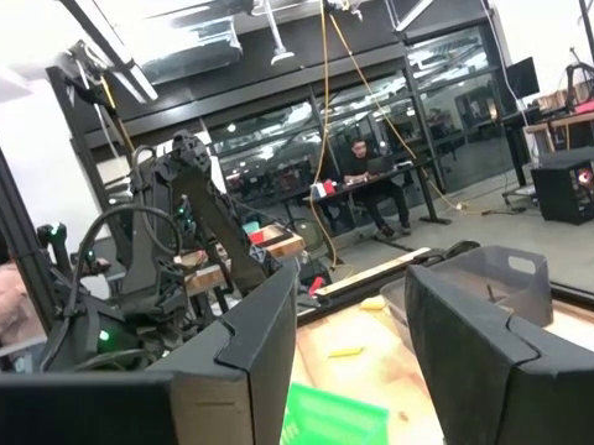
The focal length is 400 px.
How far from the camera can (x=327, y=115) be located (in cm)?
461.4

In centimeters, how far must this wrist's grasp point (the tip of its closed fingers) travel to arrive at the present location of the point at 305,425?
39.3

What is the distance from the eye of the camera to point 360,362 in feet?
1.844

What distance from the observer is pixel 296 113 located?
180.83 inches

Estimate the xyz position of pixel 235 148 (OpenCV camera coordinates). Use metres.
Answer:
(-0.679, -0.829, 4.554)

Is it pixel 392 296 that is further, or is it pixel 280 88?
pixel 280 88

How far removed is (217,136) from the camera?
4.535 metres

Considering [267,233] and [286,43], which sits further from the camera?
[286,43]

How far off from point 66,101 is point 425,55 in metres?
4.115

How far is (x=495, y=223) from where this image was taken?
372.5cm

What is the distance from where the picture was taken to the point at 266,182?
15.043 feet

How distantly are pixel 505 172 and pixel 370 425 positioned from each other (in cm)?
518.3

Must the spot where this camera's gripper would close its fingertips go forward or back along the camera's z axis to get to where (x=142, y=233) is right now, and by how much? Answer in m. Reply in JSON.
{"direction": "forward", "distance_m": 0.420}

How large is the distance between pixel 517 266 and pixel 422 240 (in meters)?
3.480

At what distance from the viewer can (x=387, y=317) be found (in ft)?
2.211

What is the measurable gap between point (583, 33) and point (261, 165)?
338.0 cm

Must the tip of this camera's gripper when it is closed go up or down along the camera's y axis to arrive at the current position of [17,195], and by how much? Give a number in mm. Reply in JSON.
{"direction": "up", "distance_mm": 63}

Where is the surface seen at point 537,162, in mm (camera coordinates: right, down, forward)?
(2036, -508, 3259)

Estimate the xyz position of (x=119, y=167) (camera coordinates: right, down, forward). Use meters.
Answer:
(-1.691, -0.528, 3.923)

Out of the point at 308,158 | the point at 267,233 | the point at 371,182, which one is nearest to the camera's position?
the point at 267,233

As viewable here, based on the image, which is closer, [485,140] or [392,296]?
[392,296]

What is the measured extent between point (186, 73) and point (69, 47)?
1.066 meters

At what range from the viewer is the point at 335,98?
15.146 ft

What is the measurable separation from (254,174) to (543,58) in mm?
3216

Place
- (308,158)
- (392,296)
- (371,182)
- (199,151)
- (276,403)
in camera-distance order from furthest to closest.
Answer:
(308,158)
(371,182)
(199,151)
(392,296)
(276,403)

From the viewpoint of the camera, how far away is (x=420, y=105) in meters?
4.701

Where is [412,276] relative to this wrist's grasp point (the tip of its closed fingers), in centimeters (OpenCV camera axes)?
(1.2, -0.4, -1.0)
